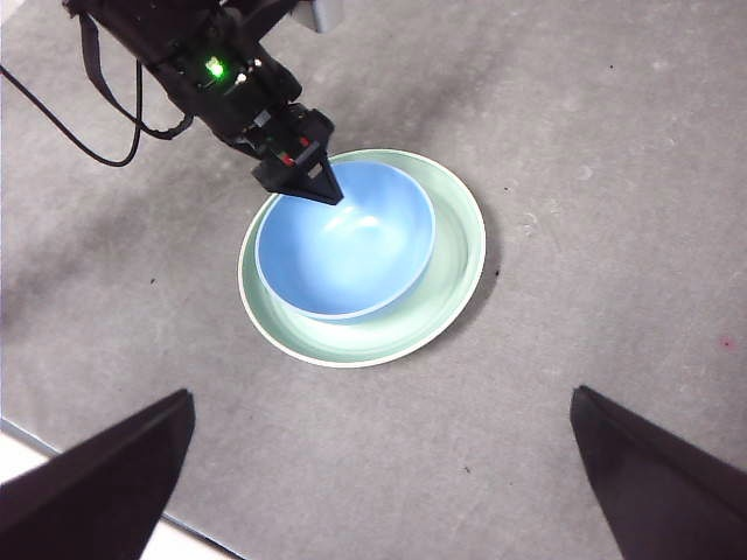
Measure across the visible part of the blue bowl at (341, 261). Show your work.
Physical size ≈ 13.5 cm
Edge pixels: (268, 287), (428, 196)
Size in the image = √((428 − 268)² + (287 − 196)²) = 184 px
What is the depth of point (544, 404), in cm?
35.8
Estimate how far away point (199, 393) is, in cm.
40.9
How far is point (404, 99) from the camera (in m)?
0.52
